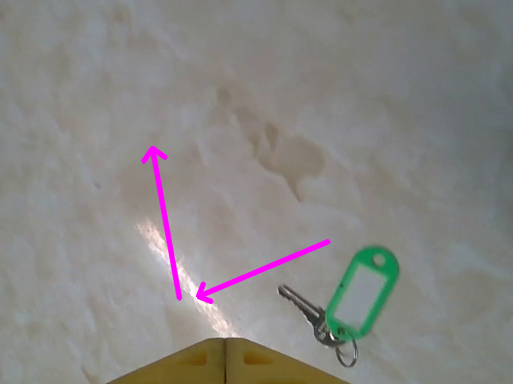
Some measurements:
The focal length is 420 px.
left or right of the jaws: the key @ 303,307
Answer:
right
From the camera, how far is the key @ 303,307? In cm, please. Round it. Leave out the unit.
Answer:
22
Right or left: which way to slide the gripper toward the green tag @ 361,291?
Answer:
right
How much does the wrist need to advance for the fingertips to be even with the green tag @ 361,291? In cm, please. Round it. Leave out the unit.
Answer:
10
